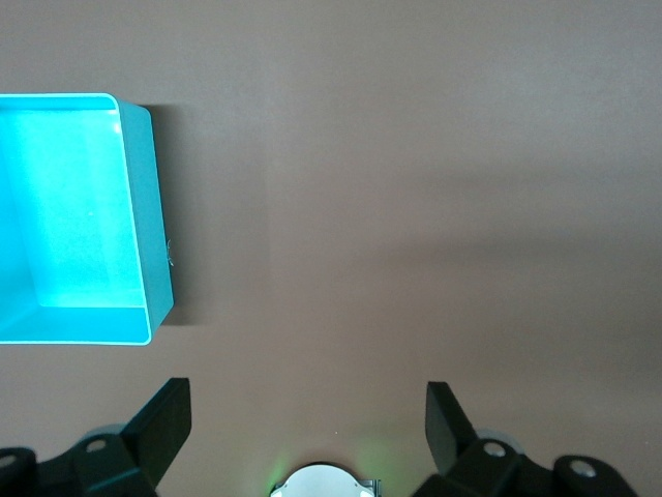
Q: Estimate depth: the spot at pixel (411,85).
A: Roughly 53.7 cm
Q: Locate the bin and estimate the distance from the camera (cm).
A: (148,207), 54.0 cm
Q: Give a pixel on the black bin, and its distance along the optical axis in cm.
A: Not in this picture
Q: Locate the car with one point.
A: Not in the image
